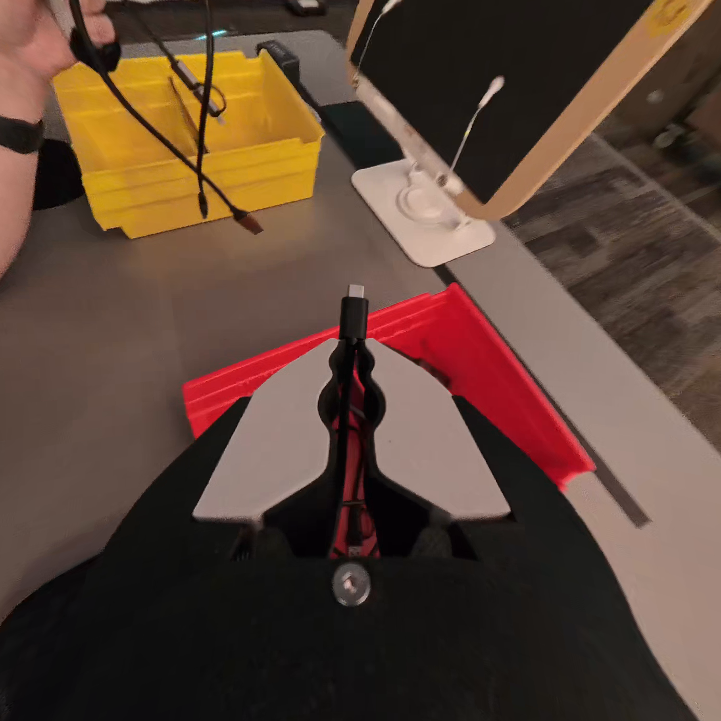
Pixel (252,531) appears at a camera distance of 6.2 cm.
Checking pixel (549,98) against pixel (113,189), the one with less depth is pixel (549,98).
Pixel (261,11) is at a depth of 227.5 cm.
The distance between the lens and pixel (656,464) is 40.4 cm.
